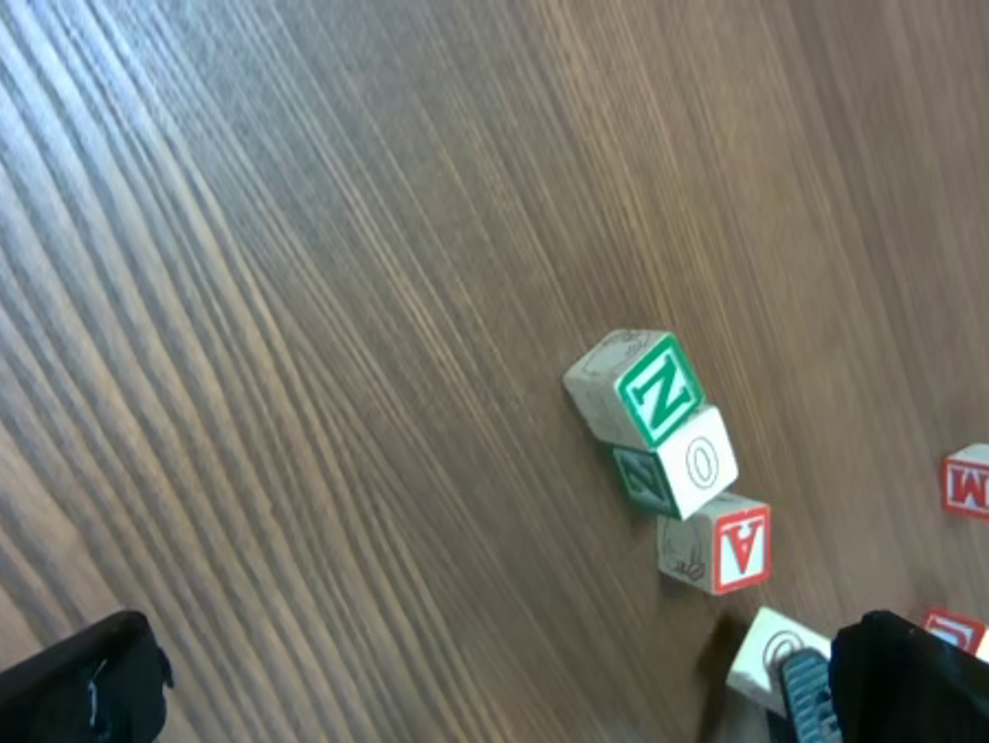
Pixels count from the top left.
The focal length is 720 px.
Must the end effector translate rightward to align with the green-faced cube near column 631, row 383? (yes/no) yes
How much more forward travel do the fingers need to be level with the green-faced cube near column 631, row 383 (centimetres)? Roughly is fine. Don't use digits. fourteen centimetres
